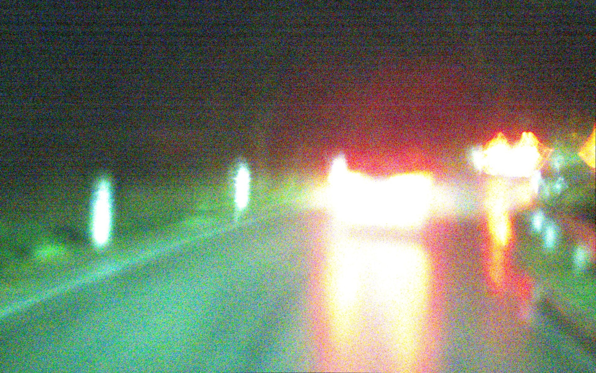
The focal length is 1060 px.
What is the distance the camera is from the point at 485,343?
9239mm

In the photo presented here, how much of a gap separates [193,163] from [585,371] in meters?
27.0

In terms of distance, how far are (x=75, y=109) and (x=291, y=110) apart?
26.7 feet

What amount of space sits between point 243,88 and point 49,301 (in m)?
28.4

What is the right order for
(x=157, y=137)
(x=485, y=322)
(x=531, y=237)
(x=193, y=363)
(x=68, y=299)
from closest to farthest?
(x=193, y=363) → (x=485, y=322) → (x=68, y=299) → (x=531, y=237) → (x=157, y=137)

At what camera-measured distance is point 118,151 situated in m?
32.4

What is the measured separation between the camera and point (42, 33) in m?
40.9

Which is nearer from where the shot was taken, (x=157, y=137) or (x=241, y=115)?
(x=157, y=137)

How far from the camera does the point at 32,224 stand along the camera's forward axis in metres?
29.7

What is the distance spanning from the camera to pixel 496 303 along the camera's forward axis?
11878 mm

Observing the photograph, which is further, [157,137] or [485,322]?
[157,137]

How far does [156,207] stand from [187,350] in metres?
23.1

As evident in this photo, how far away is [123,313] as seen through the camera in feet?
34.6

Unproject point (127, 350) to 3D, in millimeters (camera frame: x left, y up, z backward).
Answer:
(1358, -1340, -8567)

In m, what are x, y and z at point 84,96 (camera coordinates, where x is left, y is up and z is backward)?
(7.65, 3.09, -38.48)

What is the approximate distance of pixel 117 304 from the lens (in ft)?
36.8

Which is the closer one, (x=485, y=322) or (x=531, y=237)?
(x=485, y=322)

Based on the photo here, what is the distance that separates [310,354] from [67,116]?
28.0m

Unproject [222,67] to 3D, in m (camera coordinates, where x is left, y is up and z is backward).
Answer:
(2.57, 4.02, -37.25)

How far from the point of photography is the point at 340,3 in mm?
38114

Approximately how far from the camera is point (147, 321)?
395 inches

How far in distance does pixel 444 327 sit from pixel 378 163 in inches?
390

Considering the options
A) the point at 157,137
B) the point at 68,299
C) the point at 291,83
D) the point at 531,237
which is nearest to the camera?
the point at 68,299
